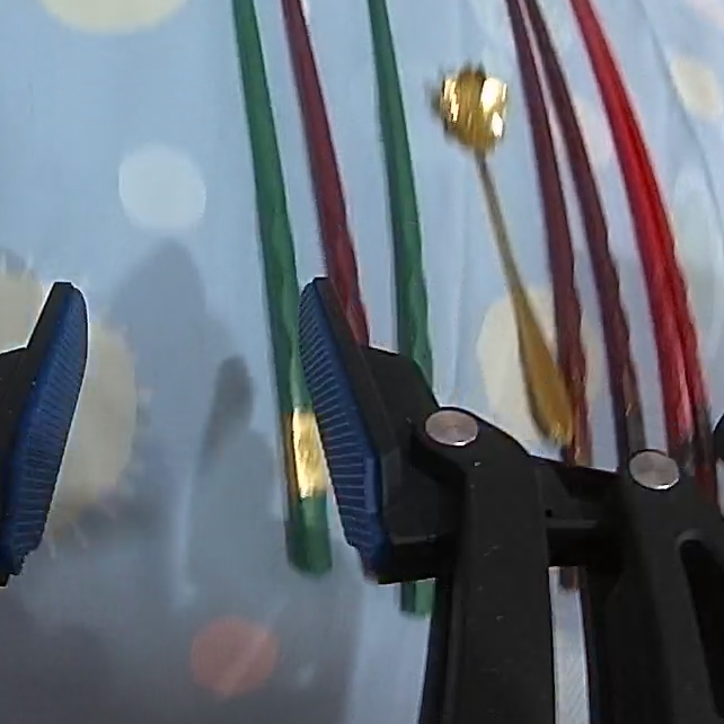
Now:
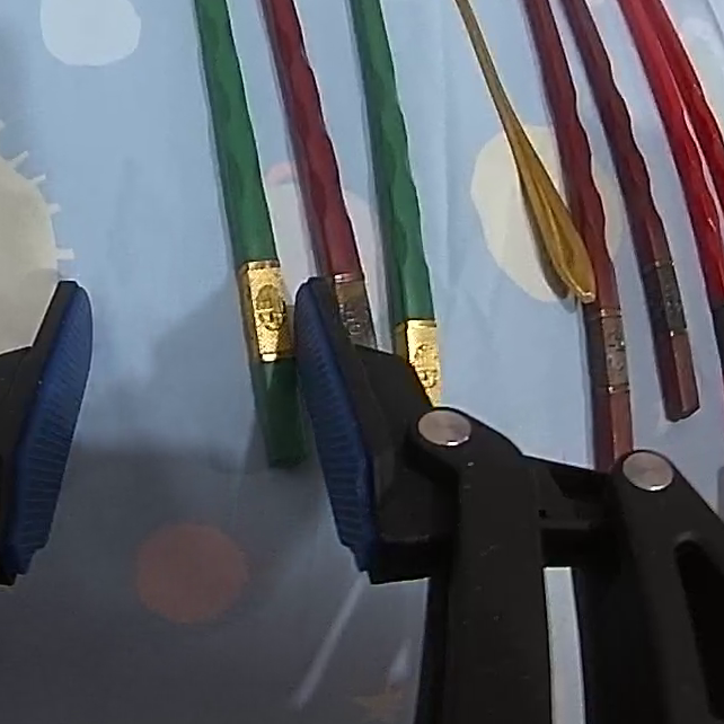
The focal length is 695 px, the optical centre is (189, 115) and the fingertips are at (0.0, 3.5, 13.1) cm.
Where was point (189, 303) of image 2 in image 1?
[239, 442]
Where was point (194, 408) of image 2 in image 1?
[241, 530]
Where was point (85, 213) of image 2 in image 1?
[157, 364]
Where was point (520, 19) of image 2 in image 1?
[532, 184]
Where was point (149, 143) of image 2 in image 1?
[213, 305]
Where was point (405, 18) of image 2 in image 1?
[434, 188]
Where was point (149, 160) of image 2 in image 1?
[211, 321]
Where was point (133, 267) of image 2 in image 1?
[196, 413]
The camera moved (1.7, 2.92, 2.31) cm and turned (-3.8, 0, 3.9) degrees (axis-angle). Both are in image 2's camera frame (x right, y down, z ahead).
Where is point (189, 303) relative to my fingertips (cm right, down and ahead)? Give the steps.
Same point in image 1: (239, 442)
Lens distortion: too large to triangulate
Estimated depth ~ 12.9 cm
Right of the camera = (x - centre x) * depth / focal length = (189 - 189) * 12.9 / 695 = 0.0 cm
Down from the camera = (y - centre y) * depth / focal length = (303 - 115) * 12.9 / 695 = 3.5 cm
Offset = (right, down, depth) - fingertips = (0.0, 3.5, 12.9) - (0.0, 3.5, 13.1) = (0.0, 0.0, -0.2) cm
Between the fingers? yes
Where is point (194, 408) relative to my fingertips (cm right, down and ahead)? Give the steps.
Same point in image 1: (241, 530)
Lens distortion: too large to triangulate
Estimated depth ~ 11.9 cm
Right of the camera ~ 0.1 cm
Down from the camera ~ 5.4 cm
Offset = (right, down, depth) - fingertips = (0.1, 5.4, 11.9) - (0.0, 3.5, 13.1) = (0.1, 1.9, -1.2) cm
Between the fingers? maybe
